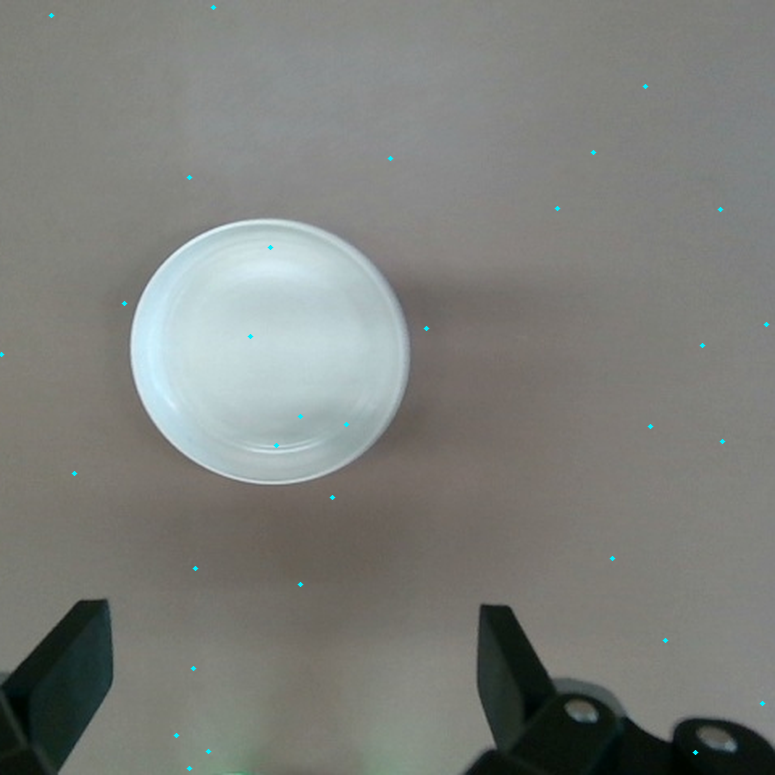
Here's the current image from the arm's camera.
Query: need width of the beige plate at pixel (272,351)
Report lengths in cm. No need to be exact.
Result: around 20cm
